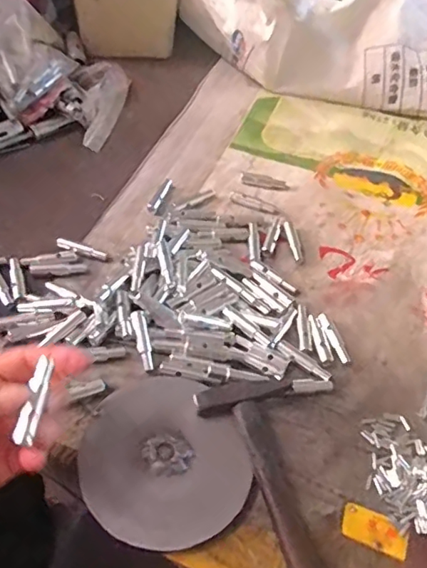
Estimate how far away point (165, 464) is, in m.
0.379
